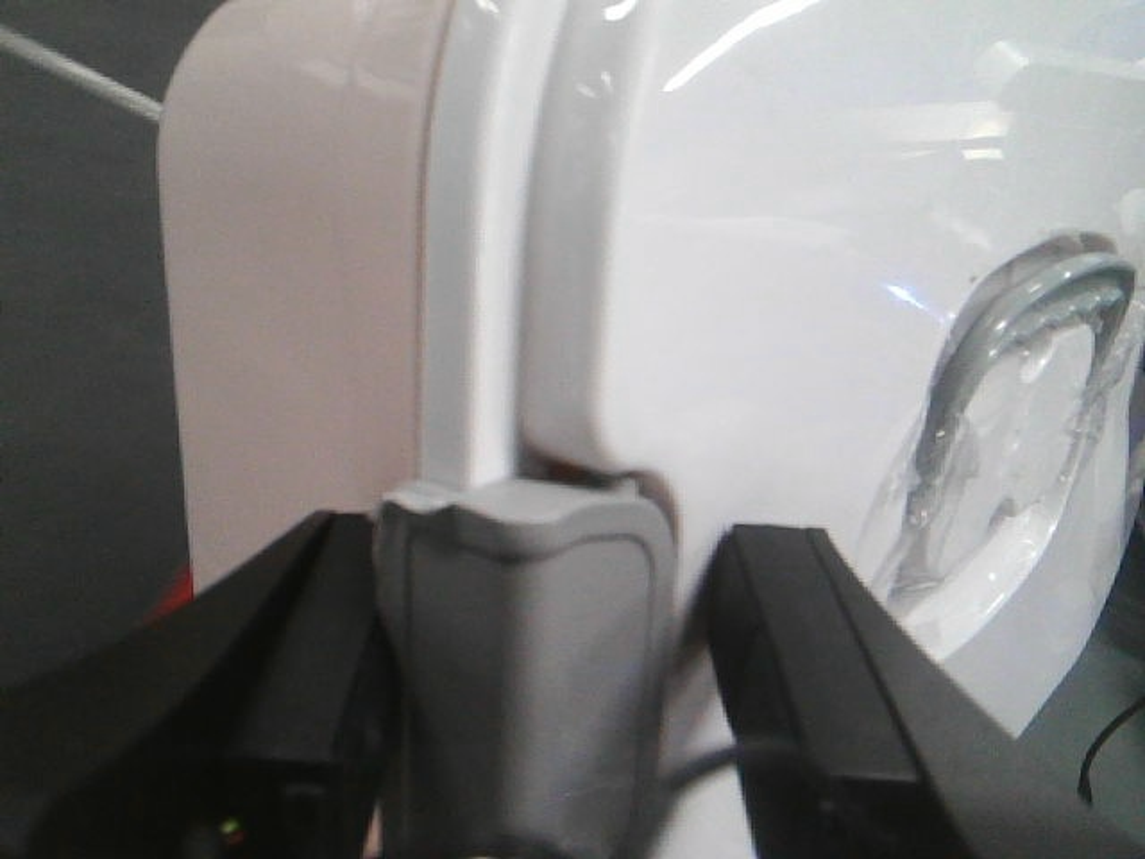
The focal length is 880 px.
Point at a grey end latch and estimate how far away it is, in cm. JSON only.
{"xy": [526, 589], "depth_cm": 8.7}
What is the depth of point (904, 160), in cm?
13.3
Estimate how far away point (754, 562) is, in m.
0.102
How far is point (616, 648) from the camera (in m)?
0.097
